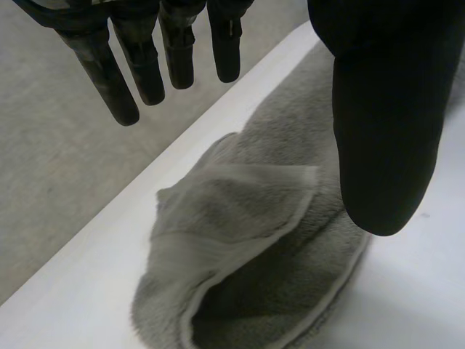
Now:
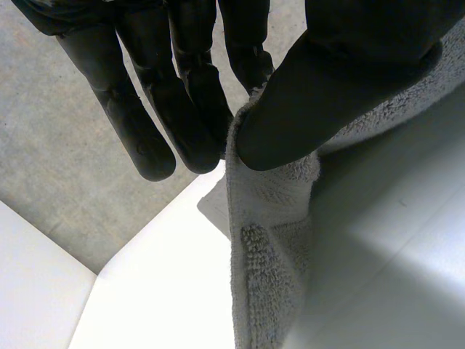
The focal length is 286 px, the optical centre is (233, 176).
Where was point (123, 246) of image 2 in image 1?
out of view
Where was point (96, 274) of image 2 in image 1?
out of view
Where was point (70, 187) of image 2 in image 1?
out of view
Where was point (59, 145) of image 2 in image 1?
out of view
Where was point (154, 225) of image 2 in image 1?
[14, 303]
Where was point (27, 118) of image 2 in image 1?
out of view
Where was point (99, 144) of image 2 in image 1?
out of view
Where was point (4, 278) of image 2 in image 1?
out of view
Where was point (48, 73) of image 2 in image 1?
out of view
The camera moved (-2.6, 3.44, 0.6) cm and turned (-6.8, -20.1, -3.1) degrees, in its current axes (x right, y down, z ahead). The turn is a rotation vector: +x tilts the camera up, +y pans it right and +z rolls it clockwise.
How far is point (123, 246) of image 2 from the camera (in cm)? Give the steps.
In image 1: out of view, so can't triangulate
Depth ≈ 66.3 cm
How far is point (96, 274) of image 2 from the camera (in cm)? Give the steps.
In image 1: out of view, so can't triangulate
Depth ≈ 64.1 cm
